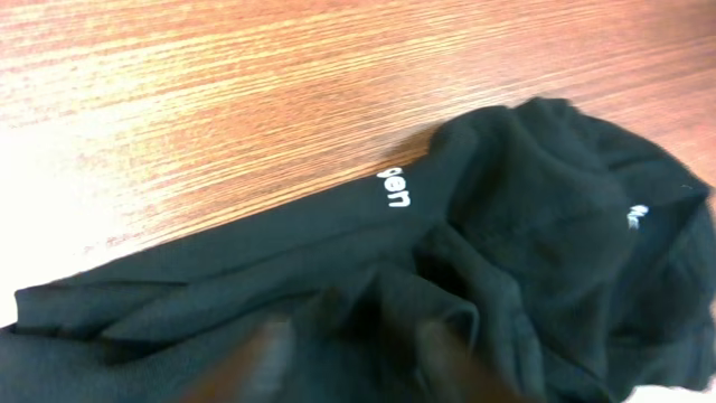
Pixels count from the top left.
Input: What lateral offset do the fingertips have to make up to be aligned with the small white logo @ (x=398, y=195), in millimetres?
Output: Right by 20 mm.
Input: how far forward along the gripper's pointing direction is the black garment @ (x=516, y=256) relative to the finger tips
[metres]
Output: Roughly 0.082 m.
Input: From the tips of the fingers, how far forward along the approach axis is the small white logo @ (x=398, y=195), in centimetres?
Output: Roughly 8.7 cm.
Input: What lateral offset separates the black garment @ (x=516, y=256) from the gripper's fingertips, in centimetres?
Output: Right by 8.1 cm.
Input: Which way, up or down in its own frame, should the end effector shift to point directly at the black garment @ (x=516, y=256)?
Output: Down.
